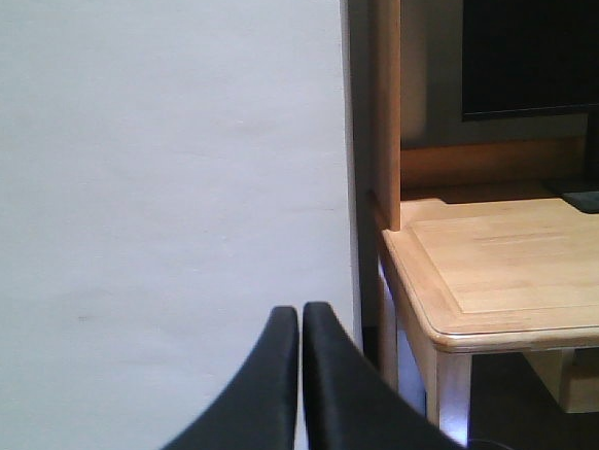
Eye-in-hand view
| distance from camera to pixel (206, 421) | 7.4 centimeters |
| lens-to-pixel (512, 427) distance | 121.2 centimeters |
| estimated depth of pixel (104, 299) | 86.0 centimeters |
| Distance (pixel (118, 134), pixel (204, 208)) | 16.7 centimeters |
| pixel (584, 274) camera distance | 56.2 centimeters |
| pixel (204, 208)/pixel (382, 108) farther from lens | pixel (204, 208) |
